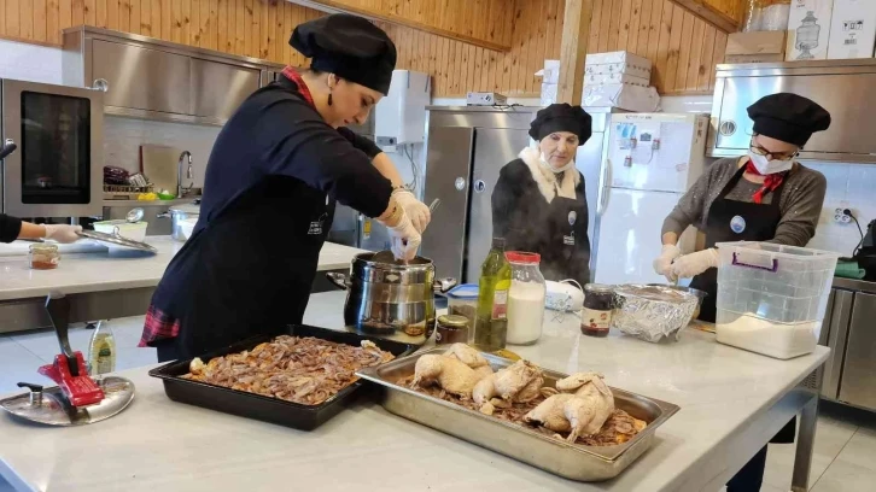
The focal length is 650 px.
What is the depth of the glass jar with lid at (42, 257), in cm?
227.3
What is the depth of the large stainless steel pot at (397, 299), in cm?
152.9
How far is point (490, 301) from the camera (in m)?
1.605
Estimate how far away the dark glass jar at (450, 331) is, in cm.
154.0
